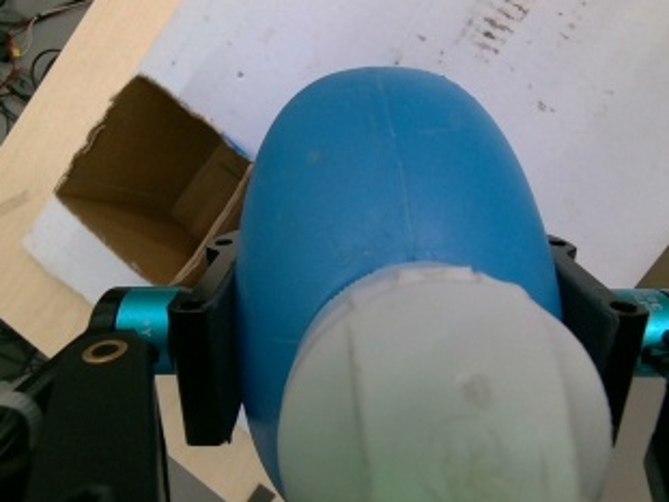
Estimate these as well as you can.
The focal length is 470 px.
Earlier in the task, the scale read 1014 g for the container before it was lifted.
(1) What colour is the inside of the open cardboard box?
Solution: The inside of the cardboard box is brown.
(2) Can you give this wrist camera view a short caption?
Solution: Gripper holding a capped container
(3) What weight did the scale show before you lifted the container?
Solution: 1014 g
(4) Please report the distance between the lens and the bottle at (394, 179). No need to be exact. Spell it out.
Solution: Eighty-three millimetres.
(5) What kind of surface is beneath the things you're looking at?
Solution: A pale wooden tabletop partly covered by a white sheet or board with some dark marks on it.
